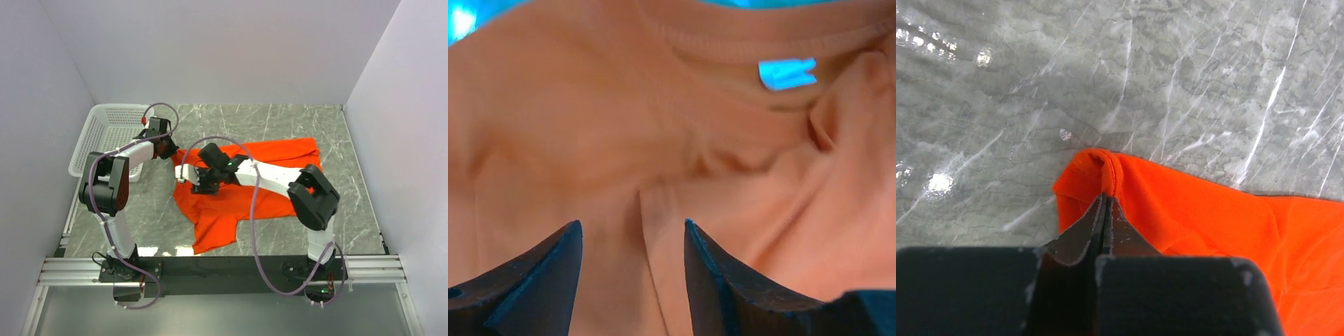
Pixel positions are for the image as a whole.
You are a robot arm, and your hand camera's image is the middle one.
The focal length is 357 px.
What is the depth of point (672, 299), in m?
0.20
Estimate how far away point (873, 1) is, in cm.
20.2
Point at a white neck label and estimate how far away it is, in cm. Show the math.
Location: (789, 72)
Opposite edges: (786, 60), (789, 89)
Size in pixels = sqrt((789 - 786)**2 + (89 - 60)**2) = 29 px
True size ~ 1.6 cm
Distance from the camera = focal length * true size / size in pixels = 357 * 1.6 / 29 = 19.7 cm
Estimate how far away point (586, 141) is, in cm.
18.3
